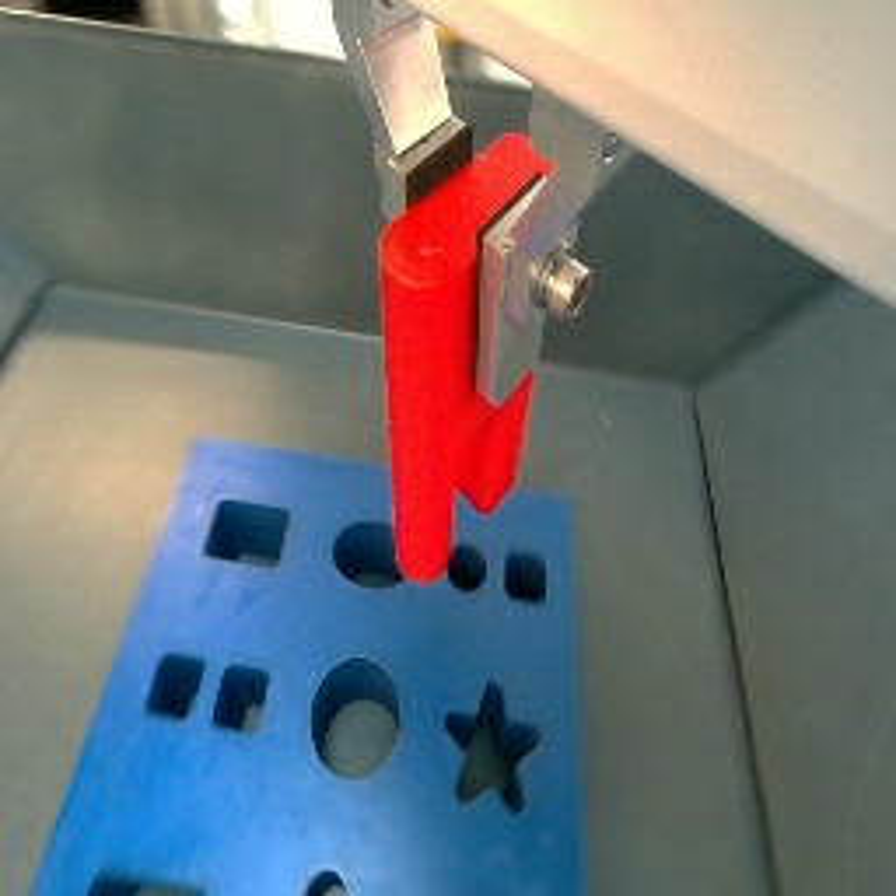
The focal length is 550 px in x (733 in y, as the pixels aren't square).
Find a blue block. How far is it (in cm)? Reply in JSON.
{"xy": [222, 757], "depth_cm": 24.8}
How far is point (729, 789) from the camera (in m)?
0.301
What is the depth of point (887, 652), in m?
0.274
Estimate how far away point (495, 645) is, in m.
0.281
